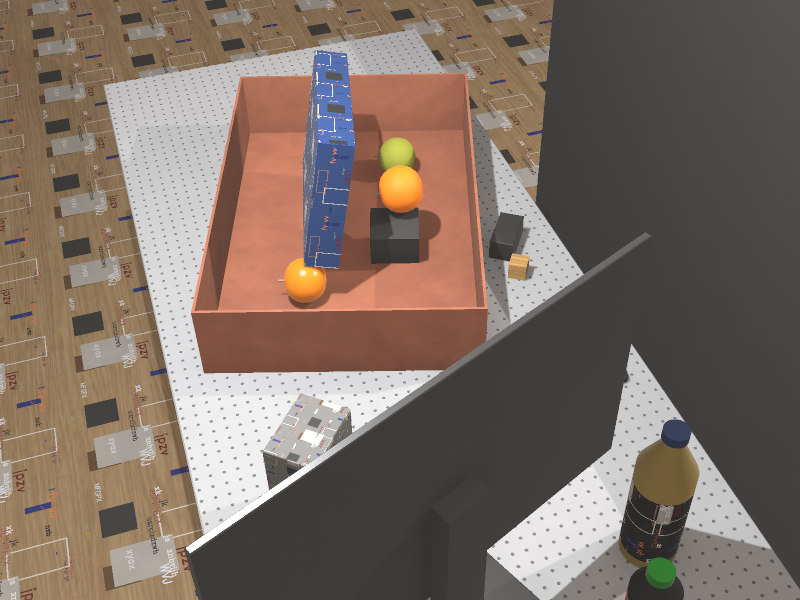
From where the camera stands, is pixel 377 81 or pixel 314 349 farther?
pixel 377 81

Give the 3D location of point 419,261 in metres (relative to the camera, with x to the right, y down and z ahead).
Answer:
(0.031, -0.061, 1.647)

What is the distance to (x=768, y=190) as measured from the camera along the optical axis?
1.655 m

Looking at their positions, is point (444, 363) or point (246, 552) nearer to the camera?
point (246, 552)

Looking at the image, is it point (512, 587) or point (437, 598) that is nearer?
point (437, 598)

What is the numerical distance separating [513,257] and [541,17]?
2.360 m

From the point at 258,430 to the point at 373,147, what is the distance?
0.666 metres

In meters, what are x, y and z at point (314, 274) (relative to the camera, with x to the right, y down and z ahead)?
(-0.127, -0.038, 1.541)

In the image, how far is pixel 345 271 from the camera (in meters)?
1.633

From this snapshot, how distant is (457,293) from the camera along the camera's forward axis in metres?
1.592

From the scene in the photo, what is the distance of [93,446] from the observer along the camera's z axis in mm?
2354

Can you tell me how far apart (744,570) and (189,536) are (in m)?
1.277

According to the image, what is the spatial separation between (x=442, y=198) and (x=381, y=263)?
0.635 feet

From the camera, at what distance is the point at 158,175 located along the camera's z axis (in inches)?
72.09

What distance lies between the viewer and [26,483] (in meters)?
2.282

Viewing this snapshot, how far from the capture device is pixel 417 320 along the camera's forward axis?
1412mm

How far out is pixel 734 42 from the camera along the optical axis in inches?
65.02

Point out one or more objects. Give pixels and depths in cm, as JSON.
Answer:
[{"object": "bottle", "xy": [659, 497], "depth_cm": 114.3}, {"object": "box", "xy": [327, 160], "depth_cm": 143.5}]
